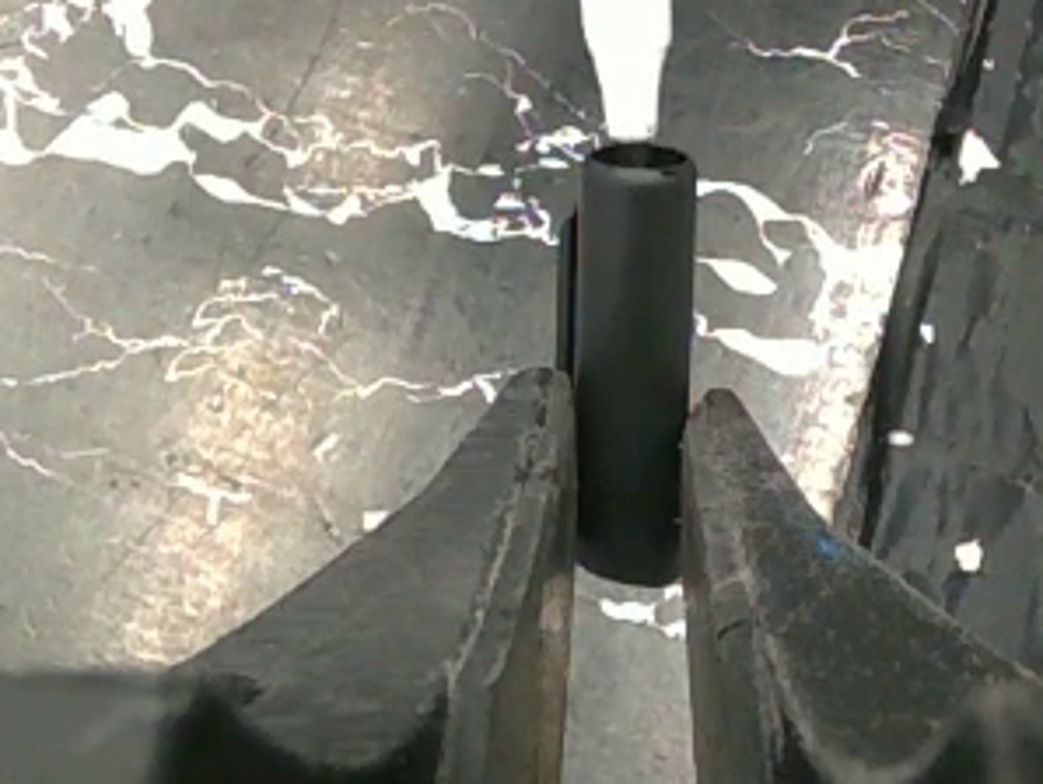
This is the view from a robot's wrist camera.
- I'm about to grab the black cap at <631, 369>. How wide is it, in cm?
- 1.2 cm
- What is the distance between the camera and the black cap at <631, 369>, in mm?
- 139 mm
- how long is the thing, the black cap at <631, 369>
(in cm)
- 4.1 cm
